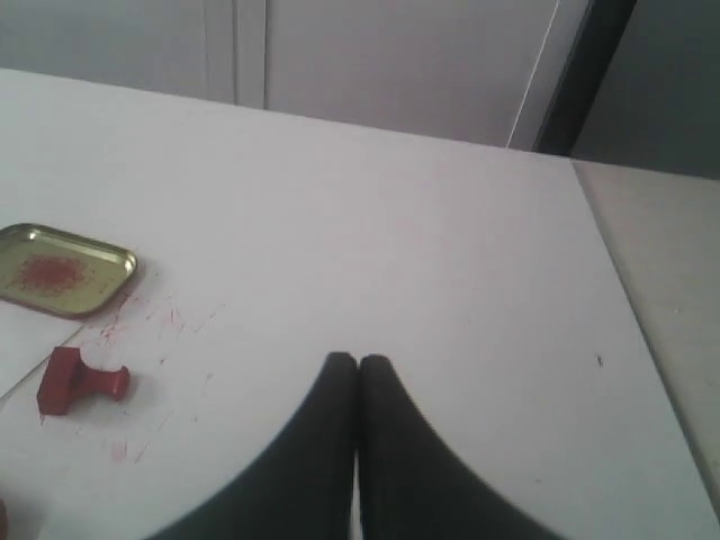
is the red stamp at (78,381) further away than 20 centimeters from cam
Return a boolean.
true
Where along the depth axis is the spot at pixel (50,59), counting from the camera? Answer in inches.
43.1
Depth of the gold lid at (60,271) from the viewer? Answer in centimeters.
48.1
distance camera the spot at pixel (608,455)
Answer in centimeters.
40.8
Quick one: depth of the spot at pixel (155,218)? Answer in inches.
21.8
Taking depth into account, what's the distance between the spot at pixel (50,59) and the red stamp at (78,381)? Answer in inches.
37.0
